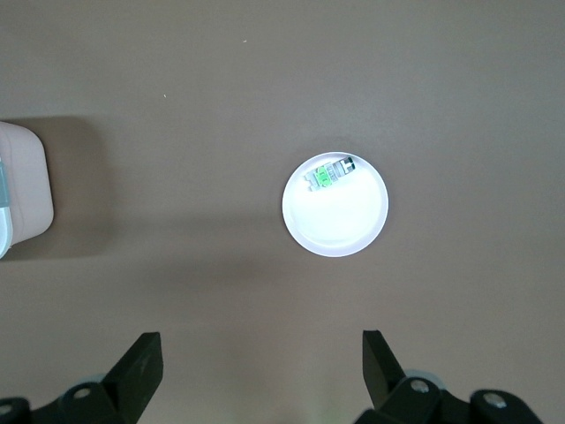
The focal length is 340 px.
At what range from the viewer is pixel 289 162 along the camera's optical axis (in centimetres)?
60.6

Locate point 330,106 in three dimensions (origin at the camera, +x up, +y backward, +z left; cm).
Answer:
(18.5, -59.1, -8.0)

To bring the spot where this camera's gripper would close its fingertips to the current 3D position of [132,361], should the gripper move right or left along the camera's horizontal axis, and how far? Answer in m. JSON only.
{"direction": "left", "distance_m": 0.044}

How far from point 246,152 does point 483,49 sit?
0.437 metres

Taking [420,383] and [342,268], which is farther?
[342,268]

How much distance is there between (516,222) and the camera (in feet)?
1.996

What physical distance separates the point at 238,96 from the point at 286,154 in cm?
12.9

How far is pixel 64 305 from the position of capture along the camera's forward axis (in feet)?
2.153

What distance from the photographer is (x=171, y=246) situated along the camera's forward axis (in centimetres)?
63.4

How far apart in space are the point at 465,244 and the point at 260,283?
0.381m

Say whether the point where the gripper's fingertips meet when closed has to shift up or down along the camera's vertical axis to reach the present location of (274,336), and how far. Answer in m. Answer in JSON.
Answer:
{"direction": "down", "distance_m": 0.175}

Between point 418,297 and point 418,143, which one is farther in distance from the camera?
point 418,297

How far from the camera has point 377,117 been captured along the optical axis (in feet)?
1.938

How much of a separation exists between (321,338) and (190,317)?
0.254m

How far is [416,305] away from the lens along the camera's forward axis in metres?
0.635

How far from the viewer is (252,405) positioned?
0.674 meters

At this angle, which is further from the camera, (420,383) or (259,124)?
(259,124)

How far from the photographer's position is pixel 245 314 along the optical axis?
0.648 meters

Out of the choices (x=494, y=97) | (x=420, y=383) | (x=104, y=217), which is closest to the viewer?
(x=420, y=383)

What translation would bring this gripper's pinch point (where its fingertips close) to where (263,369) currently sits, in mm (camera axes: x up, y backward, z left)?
(-245, -499, 30)

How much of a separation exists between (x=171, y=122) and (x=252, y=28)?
0.697 ft

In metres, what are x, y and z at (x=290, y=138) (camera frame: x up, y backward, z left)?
(0.132, -0.600, -0.010)

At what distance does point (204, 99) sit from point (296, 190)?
8.89 inches

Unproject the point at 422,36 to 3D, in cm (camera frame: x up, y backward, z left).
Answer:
(29.7, -57.0, -23.2)

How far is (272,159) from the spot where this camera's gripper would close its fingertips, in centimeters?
46.9

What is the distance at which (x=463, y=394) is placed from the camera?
2.155 ft

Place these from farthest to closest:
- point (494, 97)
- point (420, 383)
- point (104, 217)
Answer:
1. point (104, 217)
2. point (494, 97)
3. point (420, 383)
